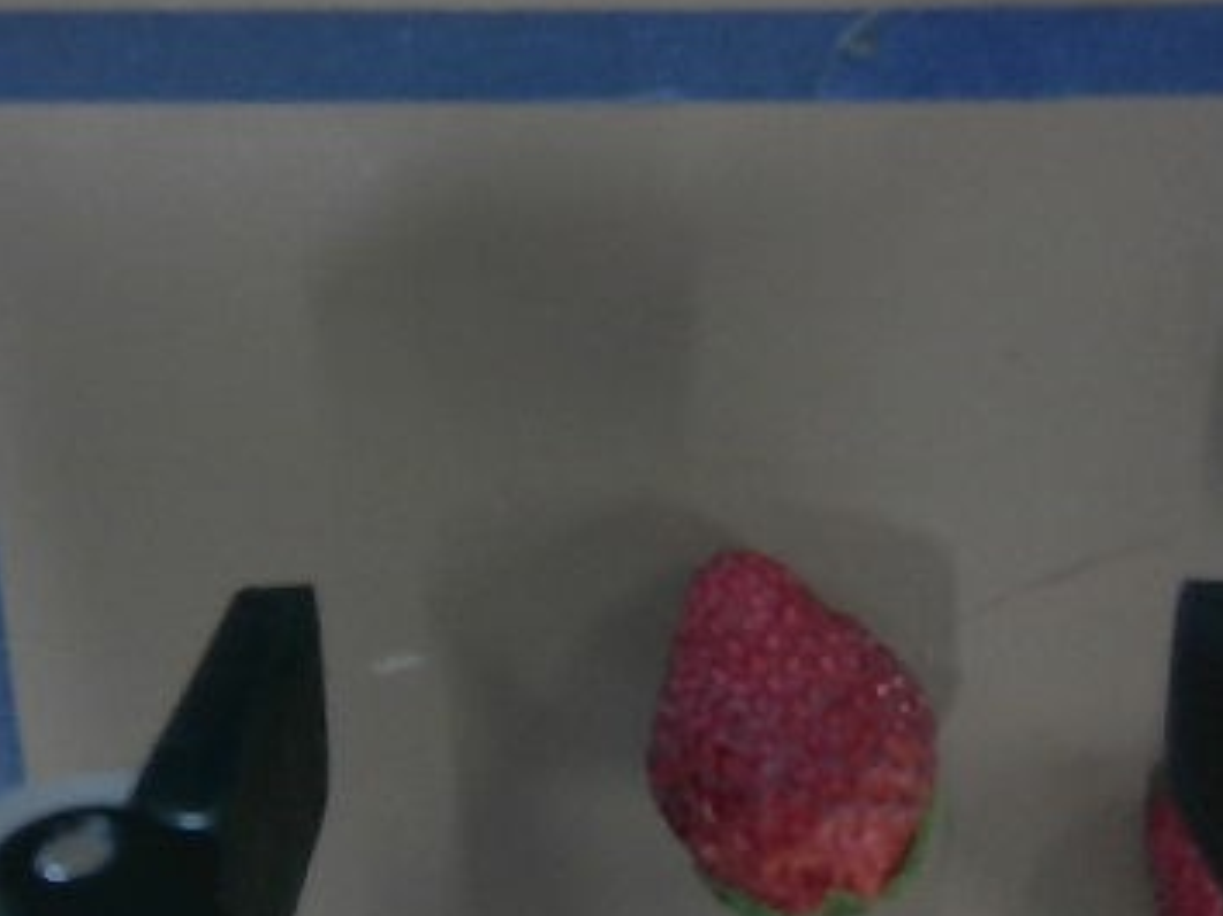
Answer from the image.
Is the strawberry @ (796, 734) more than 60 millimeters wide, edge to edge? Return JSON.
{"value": false}
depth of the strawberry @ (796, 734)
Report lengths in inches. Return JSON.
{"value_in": 6.5}
